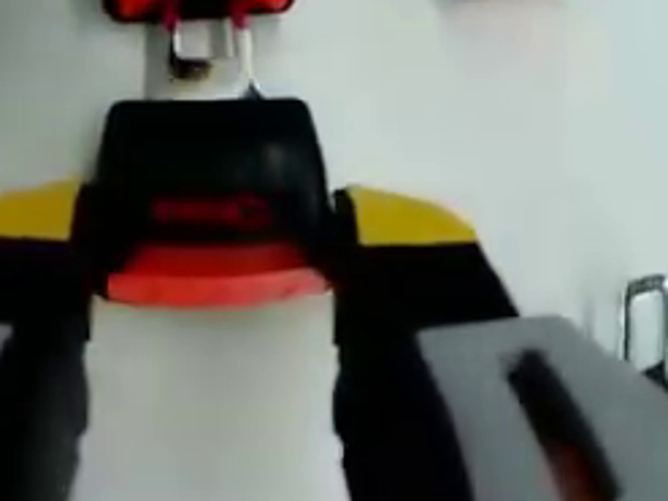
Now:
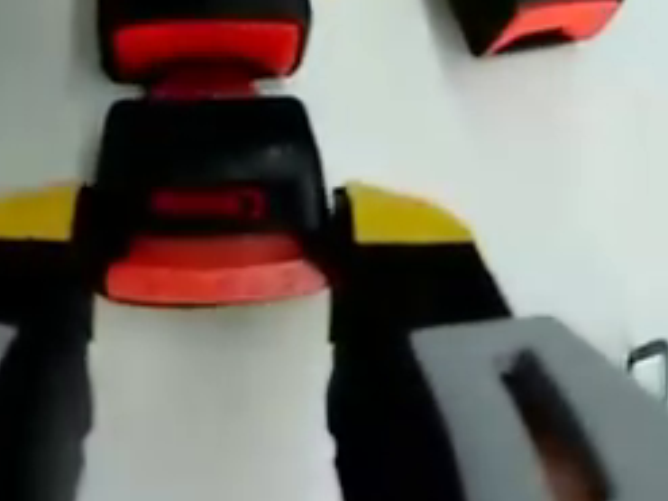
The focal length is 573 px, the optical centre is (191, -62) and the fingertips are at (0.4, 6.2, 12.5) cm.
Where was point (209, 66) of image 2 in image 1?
[207, 0]
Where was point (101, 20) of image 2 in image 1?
out of view
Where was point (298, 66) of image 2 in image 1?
[293, 1]
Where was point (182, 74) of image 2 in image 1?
[182, 10]
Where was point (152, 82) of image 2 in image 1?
[153, 19]
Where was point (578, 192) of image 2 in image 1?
[568, 128]
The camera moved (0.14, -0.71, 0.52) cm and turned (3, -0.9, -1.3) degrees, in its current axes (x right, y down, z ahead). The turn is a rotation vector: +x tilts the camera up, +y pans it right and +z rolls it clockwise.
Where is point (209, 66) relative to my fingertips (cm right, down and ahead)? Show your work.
Match in image 1: (207, 0)
Lens distortion: small
Corrected for the turn = (207, 0) rotated by (-3, 0.9, 1.3) degrees = (214, 31)
Disparity in y = 31 - 66 = -35 px
Pixels from centre = 31 - (-62) = 93 px
Depth = (focal length * move down - pixels from centre * move ahead) / disparity = (573 * (-0.71) - 93 * 0.52) / (-35) = (-406.83 - 48.36) / (-35) = -455.19 / (-35) = 13.0 cm
Right of the camera = (x - centre x) * depth / focal length = (209 - 191) * 13.0 / 573 = 0.4 cm
Down from the camera = (y - centre y) * depth / focal length = (66 - (-62)) * 13.0 / 573 = 2.9 cm
Offset = (right, down, depth) - fingertips = (0.4, 2.9, 13.0) - (0.4, 6.2, 12.5) = (0.0, -3.3, 0.5) cm
Between the fingers? no
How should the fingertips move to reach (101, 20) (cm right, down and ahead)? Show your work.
Match in image 1: out of view, so can't triangulate
Estimated depth: about 13.1 cm
Right of the camera = (x - centre x) * depth / focal length = (101 - 191) * 13.1 / 573 = -2.1 cm
Down from the camera = (y - centre y) * depth / focal length = (20 - (-62)) * 13.1 / 573 = 1.9 cm
Offset = (right, down, depth) - fingertips = (-2.1, 1.9, 13.1) - (0.4, 6.2, 12.5) = (-2.5, -4.3, 0.6) cm
Between the fingers? no
